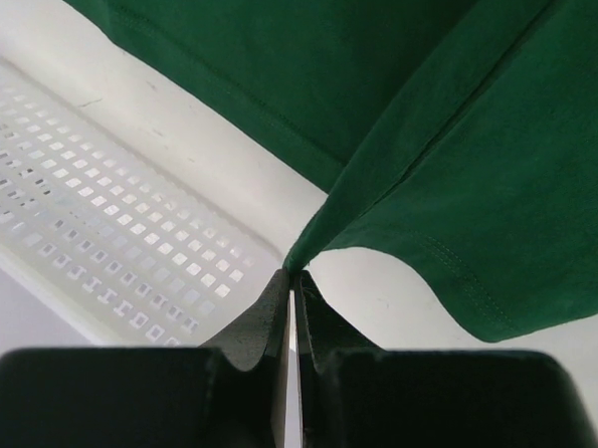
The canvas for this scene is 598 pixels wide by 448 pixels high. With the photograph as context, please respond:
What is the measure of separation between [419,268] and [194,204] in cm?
15.2

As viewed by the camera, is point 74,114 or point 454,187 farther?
point 74,114

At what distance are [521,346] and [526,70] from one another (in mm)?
133

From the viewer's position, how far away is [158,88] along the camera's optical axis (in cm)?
21.4

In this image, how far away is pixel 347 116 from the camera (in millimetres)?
156

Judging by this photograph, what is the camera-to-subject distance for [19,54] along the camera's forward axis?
28.0 centimetres

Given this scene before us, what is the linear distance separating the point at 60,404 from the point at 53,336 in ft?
1.560

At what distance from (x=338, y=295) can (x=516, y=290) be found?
0.115m

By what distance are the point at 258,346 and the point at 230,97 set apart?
13.3 centimetres

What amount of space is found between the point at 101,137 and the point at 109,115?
0.019m

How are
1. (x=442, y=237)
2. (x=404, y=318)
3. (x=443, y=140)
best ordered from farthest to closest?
(x=404, y=318) → (x=442, y=237) → (x=443, y=140)

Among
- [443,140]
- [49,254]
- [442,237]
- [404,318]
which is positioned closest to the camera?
[443,140]

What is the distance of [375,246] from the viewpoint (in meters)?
0.198

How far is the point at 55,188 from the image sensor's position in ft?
0.766

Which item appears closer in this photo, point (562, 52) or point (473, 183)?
point (562, 52)

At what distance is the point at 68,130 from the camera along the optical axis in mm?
271

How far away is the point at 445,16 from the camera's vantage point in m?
0.117

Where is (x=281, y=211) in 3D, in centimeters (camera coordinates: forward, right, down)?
(22.9, -1.0, -0.7)

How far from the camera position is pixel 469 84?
0.128m

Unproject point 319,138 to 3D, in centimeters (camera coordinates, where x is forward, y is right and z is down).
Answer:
(17.0, 0.9, -3.7)

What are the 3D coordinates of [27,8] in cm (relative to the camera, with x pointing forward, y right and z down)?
(23.2, -15.9, -12.6)

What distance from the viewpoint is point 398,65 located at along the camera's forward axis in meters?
0.134
